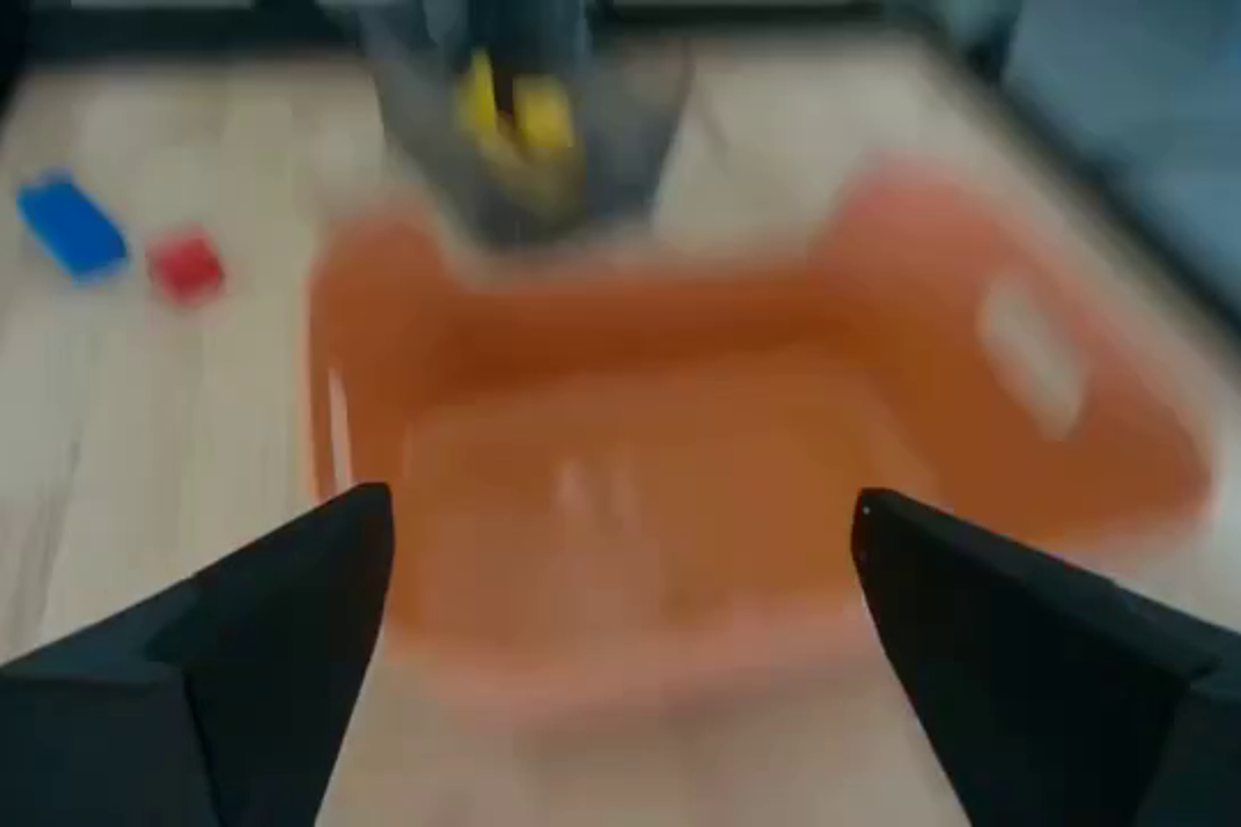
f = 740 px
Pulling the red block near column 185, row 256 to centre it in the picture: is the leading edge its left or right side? right
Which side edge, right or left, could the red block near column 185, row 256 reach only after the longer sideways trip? right
